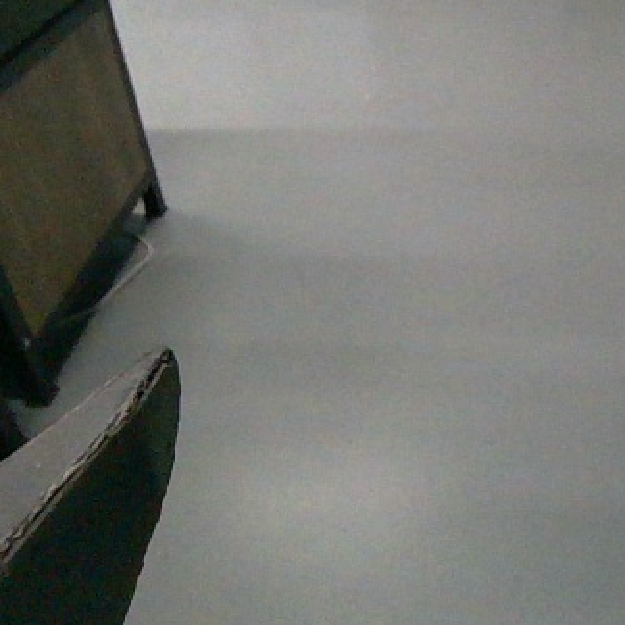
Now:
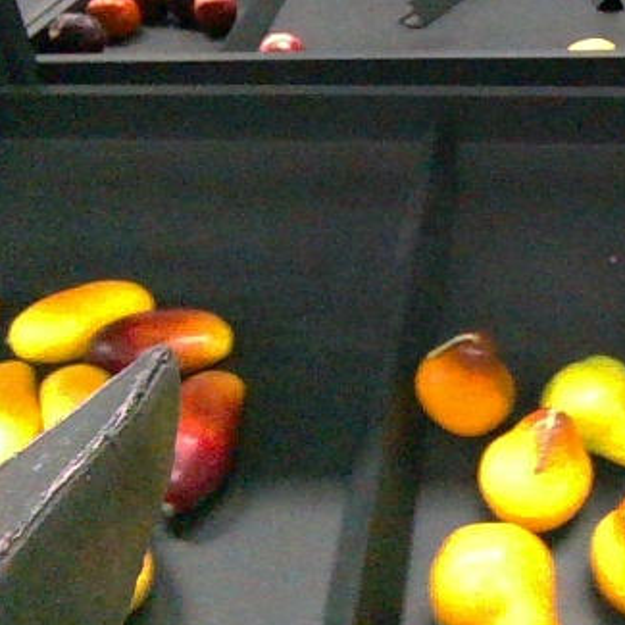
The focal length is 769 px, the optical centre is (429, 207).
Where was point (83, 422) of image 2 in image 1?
on the gripper
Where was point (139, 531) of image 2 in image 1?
on the gripper
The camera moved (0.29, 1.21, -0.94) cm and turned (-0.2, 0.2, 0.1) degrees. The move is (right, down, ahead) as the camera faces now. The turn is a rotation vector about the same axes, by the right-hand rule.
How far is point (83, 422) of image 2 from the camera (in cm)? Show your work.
In image 1: it moves with the camera, so can't triangulate
Depth ≈ 8.1 cm
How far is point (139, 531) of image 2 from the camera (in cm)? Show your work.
In image 1: it moves with the camera, so can't triangulate
Depth ≈ 8.8 cm
